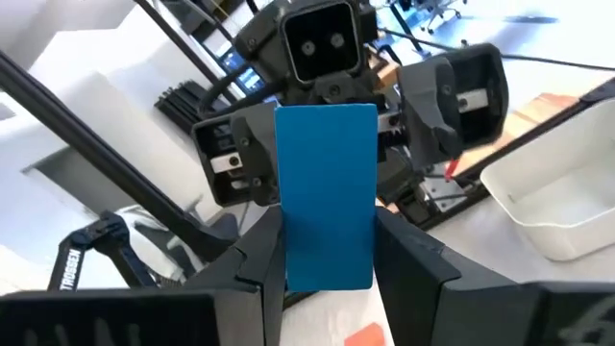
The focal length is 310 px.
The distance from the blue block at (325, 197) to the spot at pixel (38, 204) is 356 cm.
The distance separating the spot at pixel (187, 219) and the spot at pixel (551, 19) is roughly 299 cm.
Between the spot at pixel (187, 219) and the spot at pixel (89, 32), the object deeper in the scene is the spot at pixel (89, 32).
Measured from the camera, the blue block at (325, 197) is 9 cm away.
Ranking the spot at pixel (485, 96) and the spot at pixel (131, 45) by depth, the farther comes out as the spot at pixel (131, 45).
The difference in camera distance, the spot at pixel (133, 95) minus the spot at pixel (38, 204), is 68 cm.
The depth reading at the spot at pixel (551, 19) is 234 cm.
